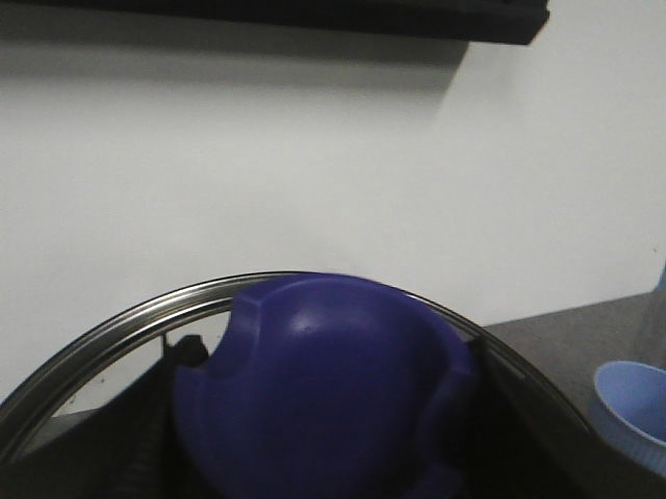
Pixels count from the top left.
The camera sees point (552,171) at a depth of 51.5 centimeters.
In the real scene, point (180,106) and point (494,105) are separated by 26.8 centimeters, point to point.
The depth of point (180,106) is 34.2 centimeters.
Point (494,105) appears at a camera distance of 45.3 centimeters.
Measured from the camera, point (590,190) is 55.1 centimeters away.
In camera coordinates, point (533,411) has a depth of 8.8 centimeters.
